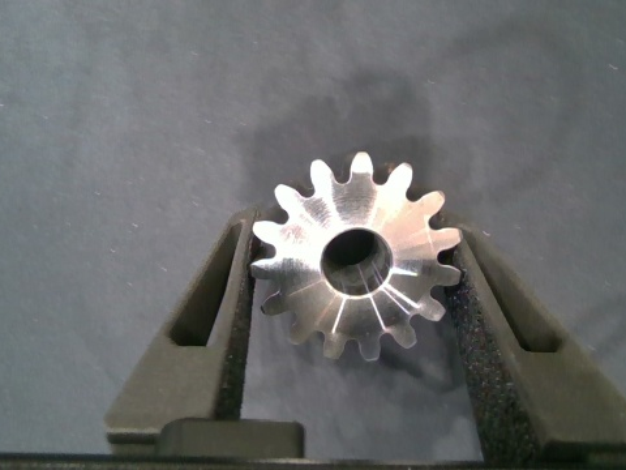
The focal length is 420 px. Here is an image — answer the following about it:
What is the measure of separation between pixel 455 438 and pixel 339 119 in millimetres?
125

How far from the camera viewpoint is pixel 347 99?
5.26 inches

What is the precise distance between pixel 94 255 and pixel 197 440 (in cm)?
10.7

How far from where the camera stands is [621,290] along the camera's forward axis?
0.15 meters

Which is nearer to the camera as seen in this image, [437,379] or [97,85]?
[97,85]

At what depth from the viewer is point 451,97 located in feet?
0.44

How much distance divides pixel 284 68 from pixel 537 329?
10.1 cm

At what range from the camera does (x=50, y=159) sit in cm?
14.0

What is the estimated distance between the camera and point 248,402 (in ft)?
0.52

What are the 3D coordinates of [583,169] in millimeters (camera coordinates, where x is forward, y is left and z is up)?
(137, -88, 22)

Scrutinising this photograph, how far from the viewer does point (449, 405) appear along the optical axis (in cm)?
15.7

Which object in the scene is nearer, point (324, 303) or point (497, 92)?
point (324, 303)

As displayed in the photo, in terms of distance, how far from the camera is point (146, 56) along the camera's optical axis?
0.434ft

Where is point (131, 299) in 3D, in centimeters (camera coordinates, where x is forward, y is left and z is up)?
(15.0, 6.5, -2.3)

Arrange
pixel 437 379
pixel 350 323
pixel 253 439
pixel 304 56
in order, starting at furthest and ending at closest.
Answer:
pixel 437 379 > pixel 304 56 > pixel 350 323 > pixel 253 439

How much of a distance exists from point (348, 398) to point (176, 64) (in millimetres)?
130

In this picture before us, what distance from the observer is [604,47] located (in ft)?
0.42
